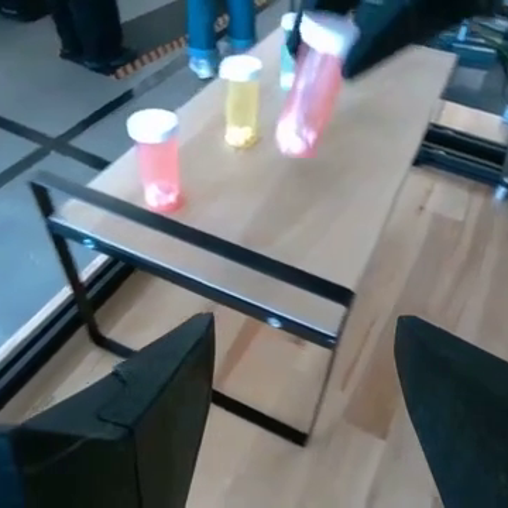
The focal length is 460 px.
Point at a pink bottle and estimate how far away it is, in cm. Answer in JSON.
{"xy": [328, 28], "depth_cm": 19.8}
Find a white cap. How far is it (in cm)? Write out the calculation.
Position in the image: (151, 124)
Endpoints: (127, 126), (178, 126)
Apparent size = 178 - 127 = 51 px
Actual size ≈ 3.0 cm
Distance from the camera = focal length · actual size / apparent size = 460 · 3.0 / 51 = 27.1 cm
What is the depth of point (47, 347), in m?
0.381
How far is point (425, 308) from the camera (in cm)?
44.6
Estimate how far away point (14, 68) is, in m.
2.368
